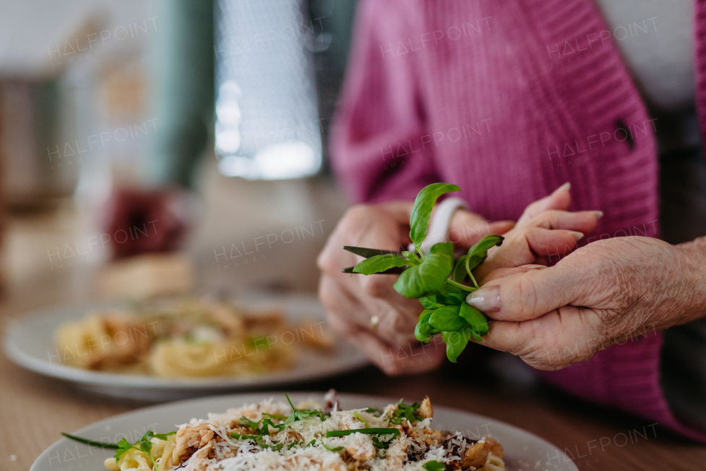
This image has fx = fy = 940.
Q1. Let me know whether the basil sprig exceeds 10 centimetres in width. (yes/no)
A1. no

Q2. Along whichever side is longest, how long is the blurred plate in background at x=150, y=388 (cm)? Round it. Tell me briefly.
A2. Best guess, 27 centimetres.

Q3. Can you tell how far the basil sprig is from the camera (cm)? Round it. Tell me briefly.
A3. About 45 centimetres.

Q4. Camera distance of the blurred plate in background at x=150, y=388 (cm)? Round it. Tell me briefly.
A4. It's roughly 67 centimetres from the lens.

